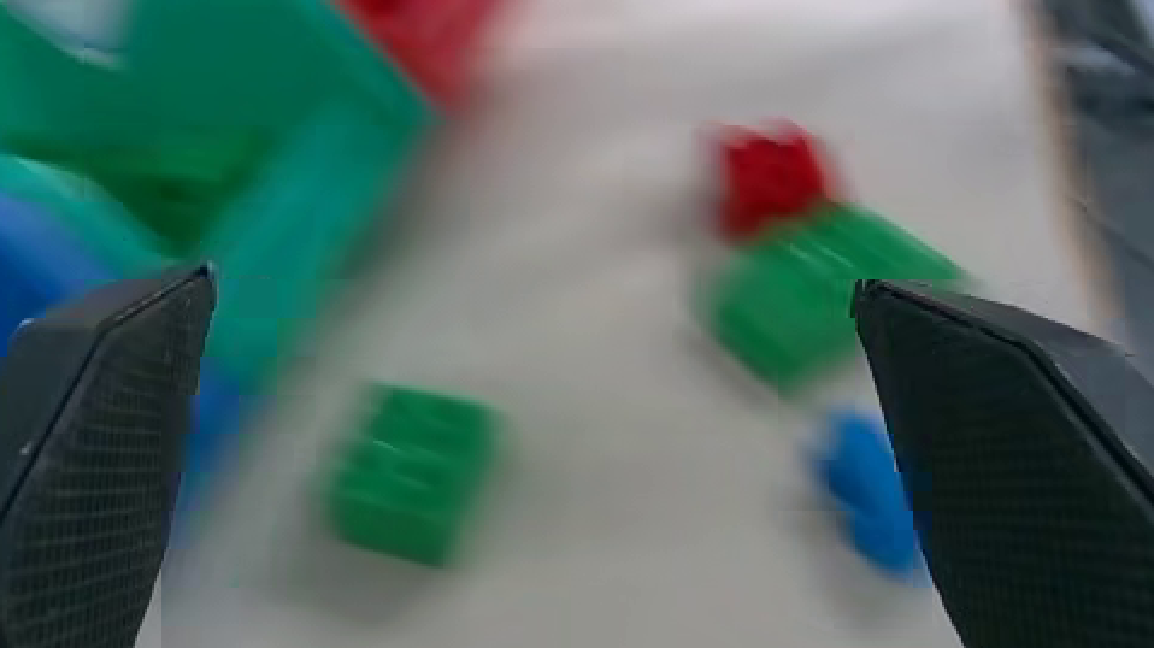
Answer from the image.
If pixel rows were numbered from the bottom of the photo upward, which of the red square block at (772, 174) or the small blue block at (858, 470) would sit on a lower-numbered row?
The small blue block

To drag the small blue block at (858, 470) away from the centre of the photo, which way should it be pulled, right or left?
Right

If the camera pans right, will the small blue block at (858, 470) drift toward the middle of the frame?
Yes

